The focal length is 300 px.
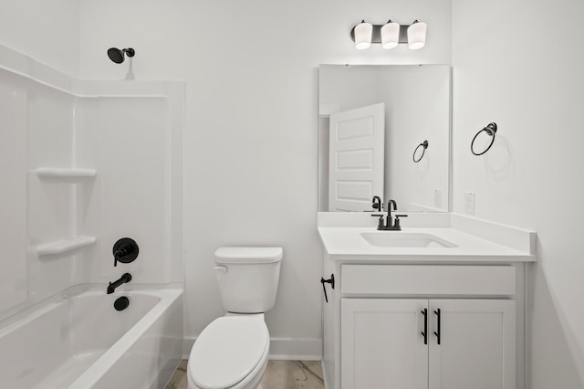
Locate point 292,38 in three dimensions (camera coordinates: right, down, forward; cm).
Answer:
(0, -98, 193)

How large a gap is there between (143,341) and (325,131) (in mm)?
1498

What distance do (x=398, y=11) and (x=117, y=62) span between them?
176cm

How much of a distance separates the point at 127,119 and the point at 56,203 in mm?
634

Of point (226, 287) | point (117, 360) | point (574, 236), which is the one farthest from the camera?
point (226, 287)

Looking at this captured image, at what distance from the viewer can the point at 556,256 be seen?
1.10 meters

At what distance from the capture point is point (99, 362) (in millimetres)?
1184

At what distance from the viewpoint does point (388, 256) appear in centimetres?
122

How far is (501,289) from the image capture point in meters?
1.22

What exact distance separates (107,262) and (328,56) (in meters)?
1.93

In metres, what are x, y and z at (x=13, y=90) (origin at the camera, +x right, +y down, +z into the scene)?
(-1.32, -0.49, 1.44)

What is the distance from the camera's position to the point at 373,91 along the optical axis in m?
1.88

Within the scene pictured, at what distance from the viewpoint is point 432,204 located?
1.90 meters

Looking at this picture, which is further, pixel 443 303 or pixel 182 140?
pixel 182 140

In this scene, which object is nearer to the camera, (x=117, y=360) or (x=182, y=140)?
(x=117, y=360)

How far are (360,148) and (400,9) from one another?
91 cm

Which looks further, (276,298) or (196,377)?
(276,298)

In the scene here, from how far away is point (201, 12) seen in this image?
1.92 m

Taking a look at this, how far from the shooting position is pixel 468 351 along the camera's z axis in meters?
1.22

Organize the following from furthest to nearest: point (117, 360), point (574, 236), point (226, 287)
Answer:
point (226, 287) → point (117, 360) → point (574, 236)

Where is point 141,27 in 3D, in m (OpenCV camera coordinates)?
(-0.95, -1.05, 1.92)

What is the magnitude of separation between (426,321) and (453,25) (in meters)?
1.78

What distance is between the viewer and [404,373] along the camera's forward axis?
4.00ft
